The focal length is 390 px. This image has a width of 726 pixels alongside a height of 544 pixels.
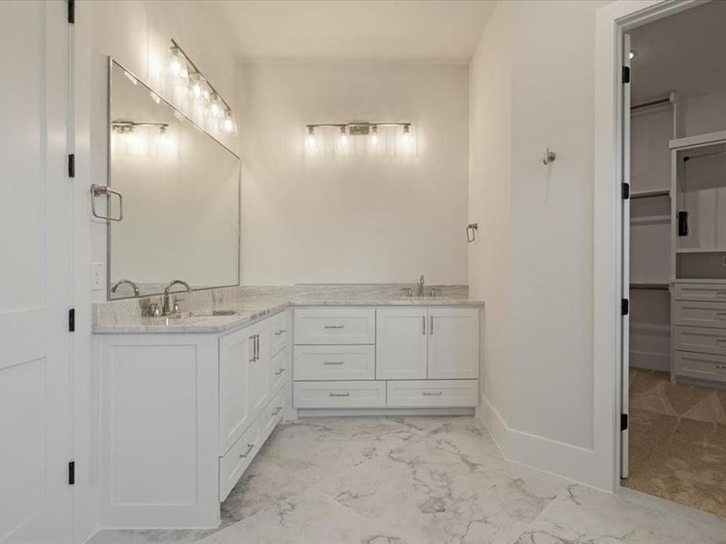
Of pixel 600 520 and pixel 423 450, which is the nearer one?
pixel 600 520

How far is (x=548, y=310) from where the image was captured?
7.05ft

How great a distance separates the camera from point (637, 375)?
4001mm

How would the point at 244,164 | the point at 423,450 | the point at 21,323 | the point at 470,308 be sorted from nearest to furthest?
1. the point at 21,323
2. the point at 423,450
3. the point at 470,308
4. the point at 244,164

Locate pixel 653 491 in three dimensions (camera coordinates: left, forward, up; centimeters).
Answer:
(-145, 189, -109)

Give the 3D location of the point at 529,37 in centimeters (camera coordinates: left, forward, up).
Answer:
(-97, 224, 136)

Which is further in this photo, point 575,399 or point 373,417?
point 373,417

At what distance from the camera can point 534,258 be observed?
2205 mm

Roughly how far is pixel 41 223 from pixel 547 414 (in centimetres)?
251

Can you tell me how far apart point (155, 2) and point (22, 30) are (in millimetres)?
1013

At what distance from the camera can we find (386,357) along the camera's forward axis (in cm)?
298

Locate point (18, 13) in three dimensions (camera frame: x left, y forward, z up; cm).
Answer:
(120, 144, 90)

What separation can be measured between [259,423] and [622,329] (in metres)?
2.03

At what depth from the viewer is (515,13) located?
2.33 m

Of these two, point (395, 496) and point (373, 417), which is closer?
point (395, 496)

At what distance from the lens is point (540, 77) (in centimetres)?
217

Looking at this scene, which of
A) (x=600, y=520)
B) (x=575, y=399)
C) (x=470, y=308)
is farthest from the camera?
(x=470, y=308)

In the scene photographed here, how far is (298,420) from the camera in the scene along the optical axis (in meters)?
3.01

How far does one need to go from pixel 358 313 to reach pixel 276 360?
694mm

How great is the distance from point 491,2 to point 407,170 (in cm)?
136

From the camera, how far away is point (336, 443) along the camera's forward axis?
256 centimetres

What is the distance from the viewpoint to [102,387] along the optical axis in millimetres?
1725

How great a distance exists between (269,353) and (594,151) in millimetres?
2175
